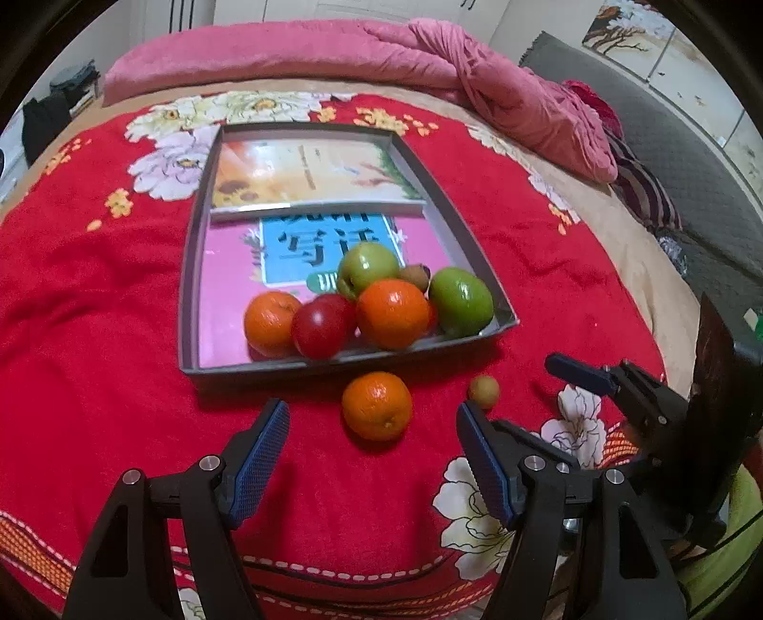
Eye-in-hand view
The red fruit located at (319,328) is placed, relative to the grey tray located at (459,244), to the left in this shot.
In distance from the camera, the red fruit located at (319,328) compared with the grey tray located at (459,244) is closer.
